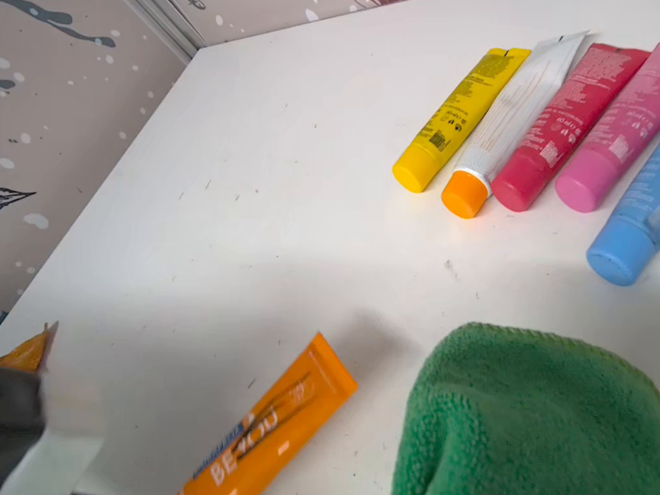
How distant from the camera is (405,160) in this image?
0.315m

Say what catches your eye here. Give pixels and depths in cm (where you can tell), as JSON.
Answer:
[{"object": "bunched green cloth", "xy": [546, 489]}, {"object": "tube", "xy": [262, 449], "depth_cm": 22.4}]

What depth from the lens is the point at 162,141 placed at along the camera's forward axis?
0.628m

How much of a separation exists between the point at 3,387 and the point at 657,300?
0.265 metres

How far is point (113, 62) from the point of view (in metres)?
0.734

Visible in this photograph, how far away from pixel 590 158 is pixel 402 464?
0.716ft

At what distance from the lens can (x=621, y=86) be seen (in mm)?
255

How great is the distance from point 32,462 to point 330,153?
0.995 ft

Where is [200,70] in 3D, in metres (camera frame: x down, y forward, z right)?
(-0.240, 0.680, -0.176)

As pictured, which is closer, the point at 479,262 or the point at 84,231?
the point at 479,262

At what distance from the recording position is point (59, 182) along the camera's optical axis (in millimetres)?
712

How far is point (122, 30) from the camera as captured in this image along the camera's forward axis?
73.5 centimetres

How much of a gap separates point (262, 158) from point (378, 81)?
0.456 ft

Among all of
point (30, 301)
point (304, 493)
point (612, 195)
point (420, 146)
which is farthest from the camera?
point (30, 301)

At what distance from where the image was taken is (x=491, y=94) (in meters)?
0.317

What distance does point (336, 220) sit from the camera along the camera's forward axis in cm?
36.1

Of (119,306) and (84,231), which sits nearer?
(119,306)

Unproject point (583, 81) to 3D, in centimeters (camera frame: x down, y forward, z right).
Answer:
(-10.8, 27.0, 17.6)
